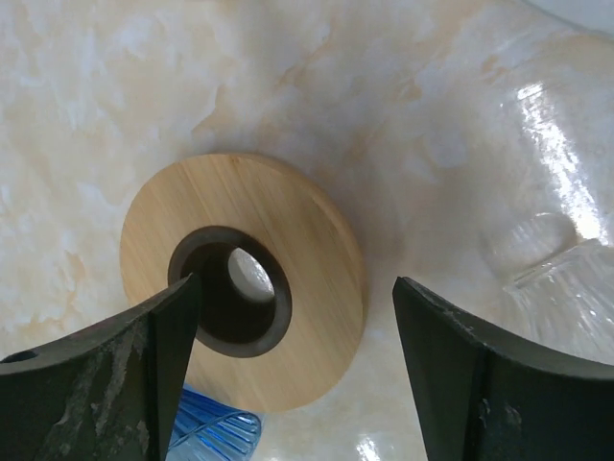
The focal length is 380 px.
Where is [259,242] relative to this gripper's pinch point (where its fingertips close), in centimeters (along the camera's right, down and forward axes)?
(-1.5, -1.7, 0.1)

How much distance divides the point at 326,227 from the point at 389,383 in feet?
0.291

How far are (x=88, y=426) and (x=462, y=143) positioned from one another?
0.139m

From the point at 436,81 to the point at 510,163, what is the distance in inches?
1.59

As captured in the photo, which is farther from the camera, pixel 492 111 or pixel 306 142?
pixel 306 142

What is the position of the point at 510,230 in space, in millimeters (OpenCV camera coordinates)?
(77, -1, 141)

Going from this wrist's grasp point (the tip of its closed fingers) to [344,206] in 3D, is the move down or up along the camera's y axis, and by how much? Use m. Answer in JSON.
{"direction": "up", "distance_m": 0.032}

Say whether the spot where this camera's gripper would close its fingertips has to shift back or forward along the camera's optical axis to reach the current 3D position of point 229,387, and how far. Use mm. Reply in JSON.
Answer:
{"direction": "forward", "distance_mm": 28}

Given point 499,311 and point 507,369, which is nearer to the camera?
point 507,369

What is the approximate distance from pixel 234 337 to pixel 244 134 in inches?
3.61

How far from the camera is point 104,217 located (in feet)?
0.694

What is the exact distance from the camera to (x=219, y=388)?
0.180 metres

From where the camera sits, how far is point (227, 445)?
0.732 feet

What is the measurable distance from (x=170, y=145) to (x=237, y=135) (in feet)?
0.125

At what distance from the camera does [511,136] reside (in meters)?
0.133

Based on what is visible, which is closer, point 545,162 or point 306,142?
point 545,162

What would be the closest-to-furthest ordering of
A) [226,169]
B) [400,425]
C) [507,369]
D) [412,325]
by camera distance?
[507,369], [412,325], [226,169], [400,425]

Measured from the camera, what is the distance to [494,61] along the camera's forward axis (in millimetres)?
129

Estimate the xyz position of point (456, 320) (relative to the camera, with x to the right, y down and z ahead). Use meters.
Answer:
(0.039, 0.023, 0.098)

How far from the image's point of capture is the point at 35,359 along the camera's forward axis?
0.070m

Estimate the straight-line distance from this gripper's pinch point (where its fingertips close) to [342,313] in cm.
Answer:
2.1

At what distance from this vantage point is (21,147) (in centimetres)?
21.9

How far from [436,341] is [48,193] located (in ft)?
0.755

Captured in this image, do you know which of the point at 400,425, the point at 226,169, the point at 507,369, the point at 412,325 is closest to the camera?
the point at 507,369

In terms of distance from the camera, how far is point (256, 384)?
17.1 centimetres

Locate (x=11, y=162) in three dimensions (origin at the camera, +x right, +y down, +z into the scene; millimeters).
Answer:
(-180, -43, 226)

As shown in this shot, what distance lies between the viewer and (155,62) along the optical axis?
174 mm
